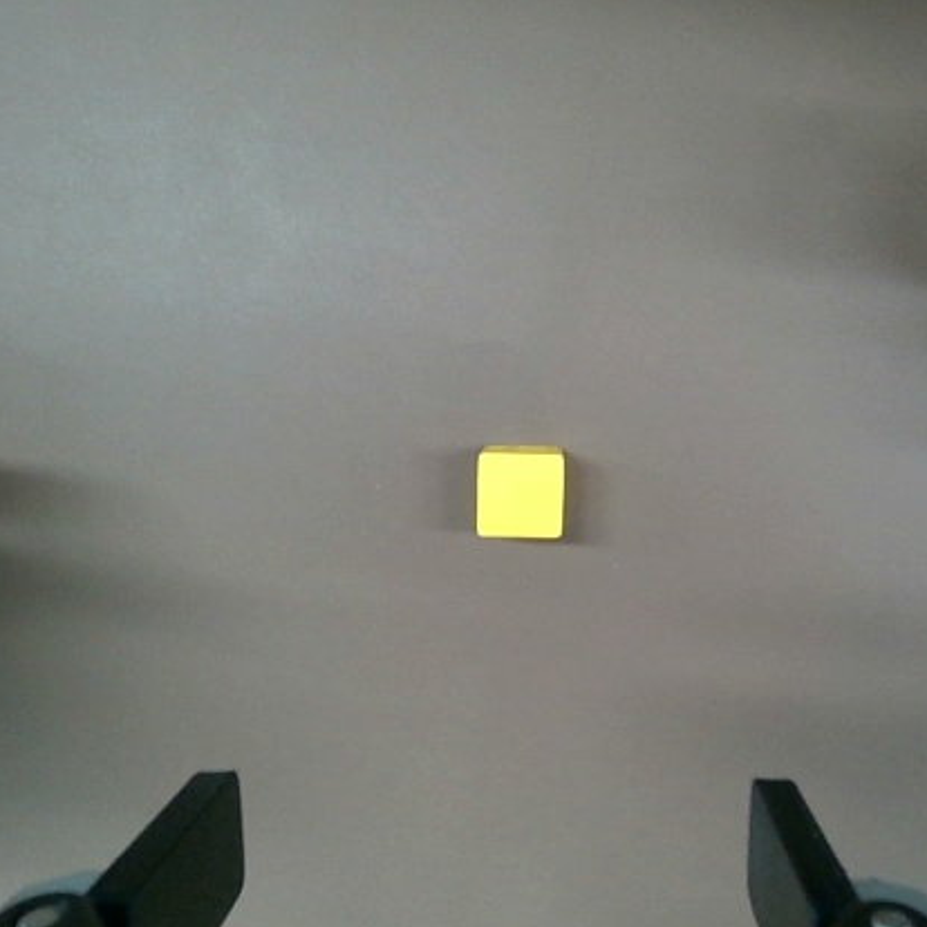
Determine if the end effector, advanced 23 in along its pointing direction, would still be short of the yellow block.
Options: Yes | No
No
